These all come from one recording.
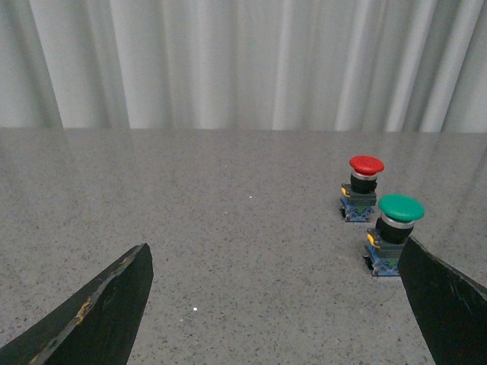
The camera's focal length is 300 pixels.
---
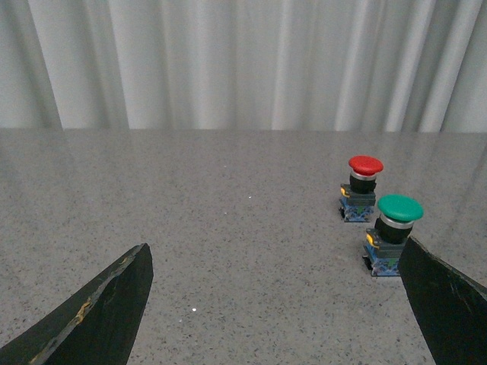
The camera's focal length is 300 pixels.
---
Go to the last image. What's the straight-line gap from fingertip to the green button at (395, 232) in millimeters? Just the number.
213
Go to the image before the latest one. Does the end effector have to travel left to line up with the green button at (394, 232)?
No.
